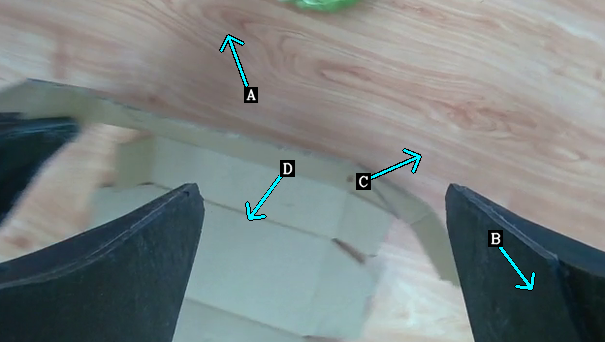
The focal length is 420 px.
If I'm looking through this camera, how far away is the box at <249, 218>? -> 38.7 cm
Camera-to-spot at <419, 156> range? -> 37.9 cm
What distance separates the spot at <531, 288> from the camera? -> 8.8 cm
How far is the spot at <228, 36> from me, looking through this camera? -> 38.2 cm
